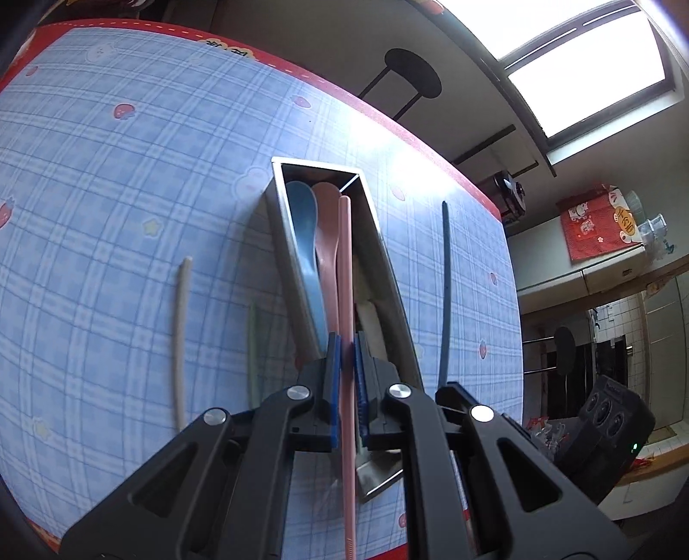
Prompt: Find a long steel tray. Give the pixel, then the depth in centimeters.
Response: (282, 224), 18.6 cm

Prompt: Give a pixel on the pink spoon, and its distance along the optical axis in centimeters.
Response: (325, 228), 23.4 cm

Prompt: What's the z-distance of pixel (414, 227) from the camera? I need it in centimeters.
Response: 34.6

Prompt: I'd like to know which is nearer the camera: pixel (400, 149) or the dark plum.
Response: not in frame

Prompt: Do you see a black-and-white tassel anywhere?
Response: no

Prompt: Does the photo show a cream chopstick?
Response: yes

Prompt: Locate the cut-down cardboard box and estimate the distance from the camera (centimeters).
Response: not visible

